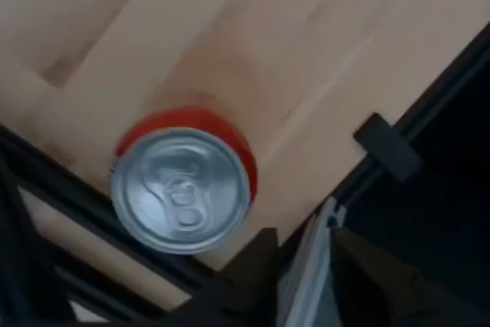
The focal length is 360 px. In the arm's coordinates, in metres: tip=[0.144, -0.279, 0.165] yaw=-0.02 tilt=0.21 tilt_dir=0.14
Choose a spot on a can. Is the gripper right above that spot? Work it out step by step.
Can: at (182, 182)
Where the gripper would land: (264, 186)
Error right in the image ≈ -0.034 m
Error up in the image ≈ 0.006 m
Image right, in the arm's axes = (cos(yaw), sin(yaw)) = (cos(-0.02), sin(-0.02)) = (1.000, -0.020)
Image up, in the arm's axes = (-sin(yaw), cos(yaw)) = (0.020, 1.000)
Move = error right × image right + error up × image up = -0.034 × (1.000, -0.020) + 0.006 × (0.020, 1.000) = (-0.034, 0.007) m
Goal = tip + move = (0.144, -0.279) + (-0.034, 0.007) = (0.110, -0.272) m
Length of the move = √((-0.034)² + 0.007²) = 0.035 m
Lined up (within 0.02 m)? 0.035 ≥ 0.02, so no
